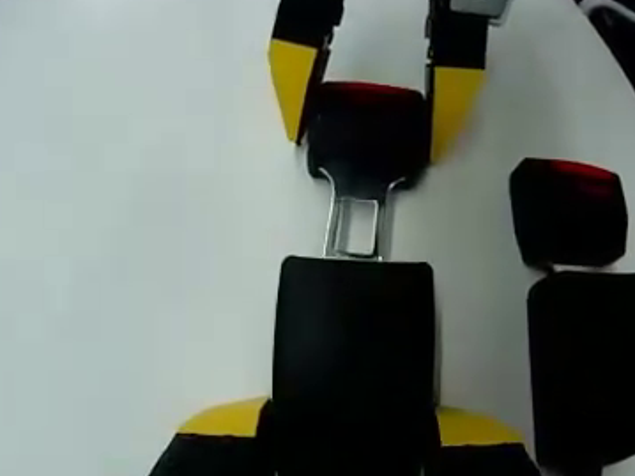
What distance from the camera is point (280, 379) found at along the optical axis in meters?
0.10

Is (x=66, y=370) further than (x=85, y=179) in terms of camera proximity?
No

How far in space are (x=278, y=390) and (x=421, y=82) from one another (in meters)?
0.17

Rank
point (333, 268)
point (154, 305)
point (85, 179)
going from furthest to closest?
1. point (85, 179)
2. point (154, 305)
3. point (333, 268)

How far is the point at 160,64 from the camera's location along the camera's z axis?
0.682ft

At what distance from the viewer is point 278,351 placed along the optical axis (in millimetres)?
102

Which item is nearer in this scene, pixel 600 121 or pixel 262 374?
pixel 262 374

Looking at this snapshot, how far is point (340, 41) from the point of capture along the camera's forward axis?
211 millimetres

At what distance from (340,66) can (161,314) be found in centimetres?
16.0

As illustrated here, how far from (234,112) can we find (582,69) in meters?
0.24

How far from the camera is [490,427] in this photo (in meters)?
0.08

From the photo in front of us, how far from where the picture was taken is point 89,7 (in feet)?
0.91

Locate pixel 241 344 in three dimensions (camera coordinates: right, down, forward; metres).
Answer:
(-0.028, 0.039, 0.133)

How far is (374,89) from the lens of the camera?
0.15 m

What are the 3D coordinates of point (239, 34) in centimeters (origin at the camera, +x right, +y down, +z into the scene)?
(-5.3, -13.4, 21.8)

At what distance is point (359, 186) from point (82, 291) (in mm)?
130

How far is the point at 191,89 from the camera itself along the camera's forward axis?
19.4 cm

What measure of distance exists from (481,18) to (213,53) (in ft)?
0.53

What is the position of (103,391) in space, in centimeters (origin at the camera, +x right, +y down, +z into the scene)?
(-8.5, 6.1, 12.2)

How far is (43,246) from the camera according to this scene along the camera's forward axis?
15.2cm

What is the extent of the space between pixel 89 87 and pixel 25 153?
0.203ft

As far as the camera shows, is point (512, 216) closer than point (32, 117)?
Yes

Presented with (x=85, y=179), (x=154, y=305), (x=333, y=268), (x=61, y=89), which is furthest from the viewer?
(x=61, y=89)
